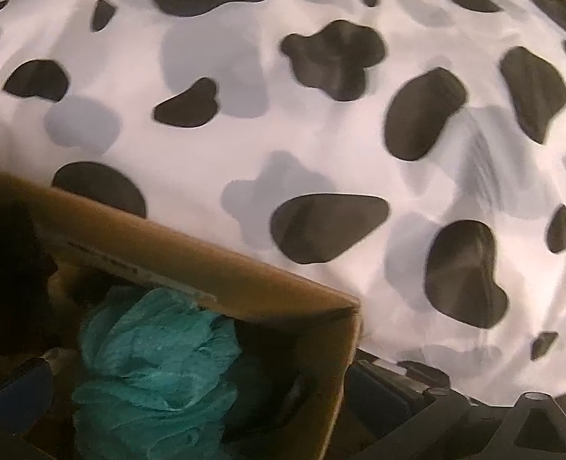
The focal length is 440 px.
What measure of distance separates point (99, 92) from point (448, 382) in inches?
12.05

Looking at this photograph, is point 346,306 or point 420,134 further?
point 420,134

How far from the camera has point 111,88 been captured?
0.251 meters

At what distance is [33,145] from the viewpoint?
248 mm

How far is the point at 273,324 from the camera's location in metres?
0.255

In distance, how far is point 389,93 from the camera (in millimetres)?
271

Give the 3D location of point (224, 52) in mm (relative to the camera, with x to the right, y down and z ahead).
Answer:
(-34, -113, 266)

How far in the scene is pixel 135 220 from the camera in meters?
0.198

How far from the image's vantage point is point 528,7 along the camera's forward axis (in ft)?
1.119

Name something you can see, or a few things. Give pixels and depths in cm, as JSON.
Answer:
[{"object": "pouf", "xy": [159, 378], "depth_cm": 20.8}, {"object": "box", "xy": [326, 378], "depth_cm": 19.9}]

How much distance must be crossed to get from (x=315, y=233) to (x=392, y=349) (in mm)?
98

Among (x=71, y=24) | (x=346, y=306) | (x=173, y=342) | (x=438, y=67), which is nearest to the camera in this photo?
(x=346, y=306)

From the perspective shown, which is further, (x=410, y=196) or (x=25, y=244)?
(x=410, y=196)

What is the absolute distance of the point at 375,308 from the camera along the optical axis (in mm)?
268

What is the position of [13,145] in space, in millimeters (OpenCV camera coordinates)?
(-173, -58, 250)

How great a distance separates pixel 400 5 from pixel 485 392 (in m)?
0.294

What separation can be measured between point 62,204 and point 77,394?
10.2 cm

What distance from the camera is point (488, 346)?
274 mm
